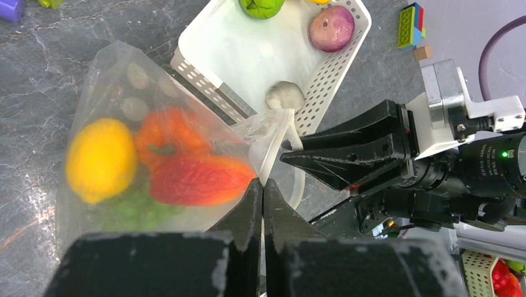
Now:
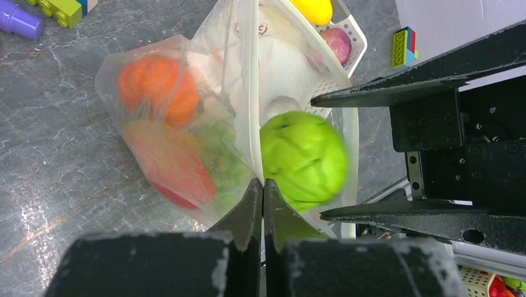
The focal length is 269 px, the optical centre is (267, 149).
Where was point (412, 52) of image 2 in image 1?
[419, 30]
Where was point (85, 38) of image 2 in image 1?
[70, 19]
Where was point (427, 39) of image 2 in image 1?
[435, 16]
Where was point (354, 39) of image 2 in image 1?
[357, 17]
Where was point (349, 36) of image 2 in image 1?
[352, 14]
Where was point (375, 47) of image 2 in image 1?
[380, 26]
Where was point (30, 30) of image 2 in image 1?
[8, 10]
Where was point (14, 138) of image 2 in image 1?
[1, 127]
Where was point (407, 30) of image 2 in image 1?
[414, 6]
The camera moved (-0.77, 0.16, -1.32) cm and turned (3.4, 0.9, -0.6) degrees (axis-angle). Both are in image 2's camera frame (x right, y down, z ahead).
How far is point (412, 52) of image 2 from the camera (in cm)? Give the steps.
Match in image 1: (419, 30)
Lens distortion: small
With the camera's turn undone = (419, 30) rotated by (-3.4, -0.9, 0.6) degrees = (411, 51)
Shift in x = 411 - 412 = -1 px, too small to triangulate
Depth: about 68.2 cm
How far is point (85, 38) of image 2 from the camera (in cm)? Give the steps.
Match in image 1: (70, 19)
Lens distortion: small
With the camera's turn undone = (70, 19) rotated by (-3.4, -0.9, 0.6) degrees = (70, 35)
Shift in x = 70 - 85 = -15 px
Pixels from centre = 70 - 267 = -197 px
Depth = (focal length * move right - pixels from centre * move ahead) / shift = (269 * (-0.77) - (-197) * (-1.32)) / (-15) = (-207.13 - 260.04) / (-15) = -467.17 / (-15) = 31.1 cm
